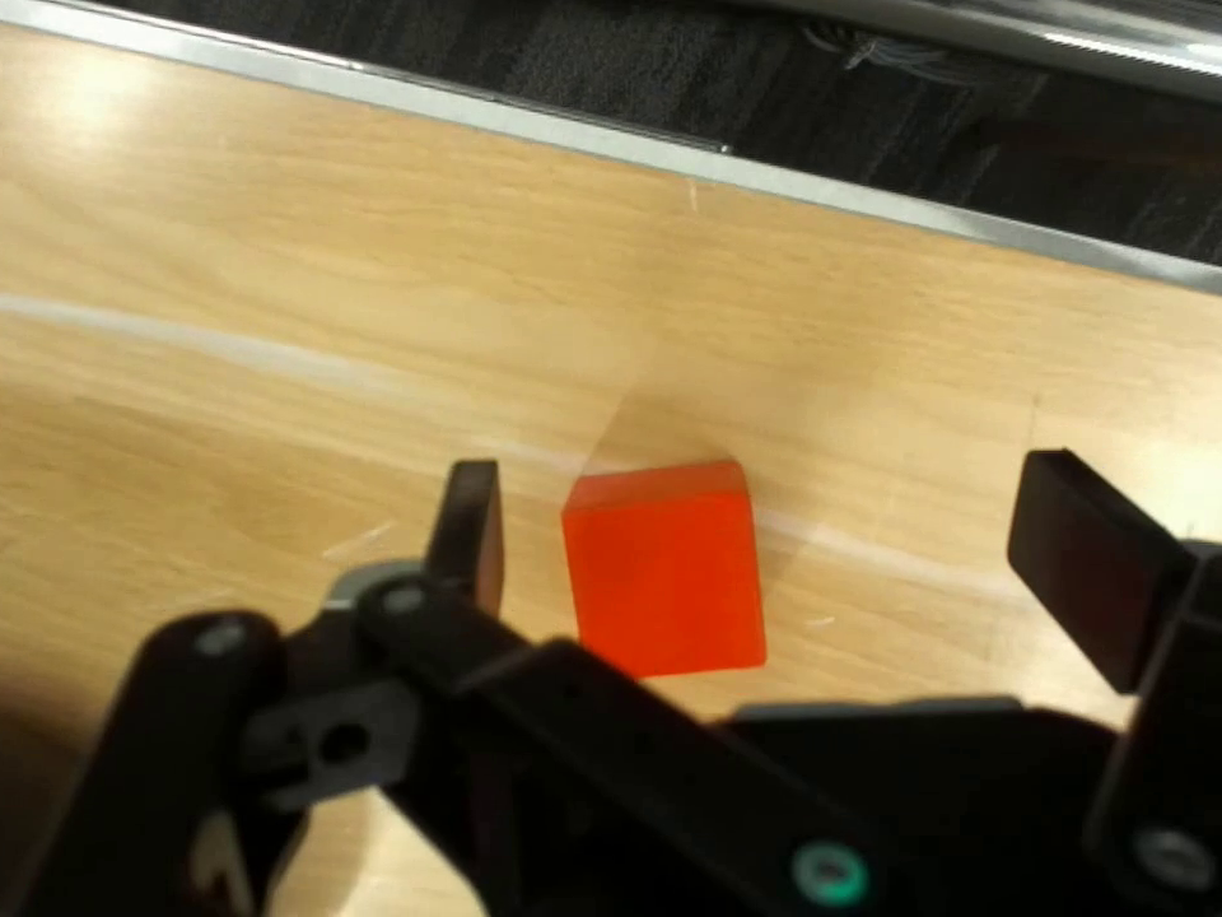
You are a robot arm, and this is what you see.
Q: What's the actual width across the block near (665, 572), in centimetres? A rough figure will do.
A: 4 cm, roughly.
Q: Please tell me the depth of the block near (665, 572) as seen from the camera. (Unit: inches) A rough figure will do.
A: I'd estimate 8 in.
